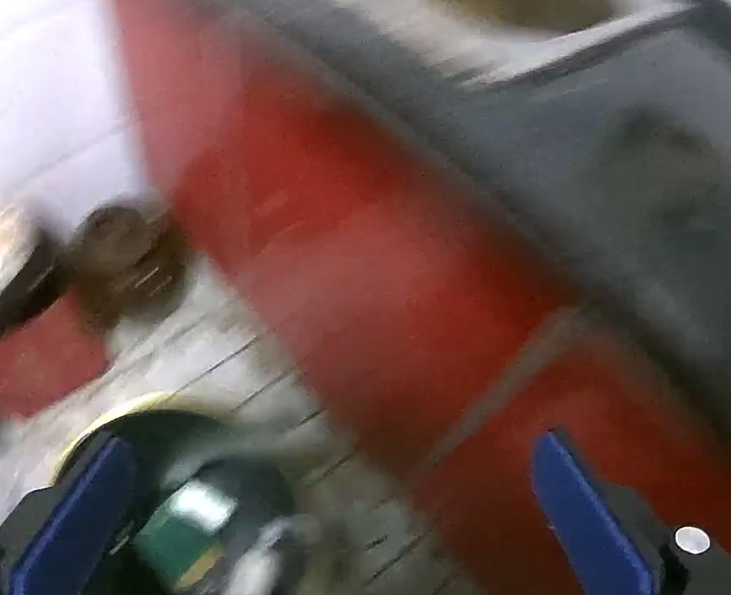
Q1. Give me the range from the camera to the surface at (63, 82). (Unit: inches) Number only.
A1. 28.1

Q2. How far is the surface at (169, 256) located from the surface at (159, 411) in inches? Number only.
A2. 21.5

Q3. camera-to-surface at (169, 256) minus camera-to-surface at (273, 126) in inches? Number only.
A3. 17.9

Q4. quick q: the surface at (204, 48) farther from cam than the surface at (641, 308)? (Y/N)
A4. Y

Q5. how far is the surface at (459, 10) from the surface at (641, 308) in real life
(Unit: inches) Number only.
A5. 9.2

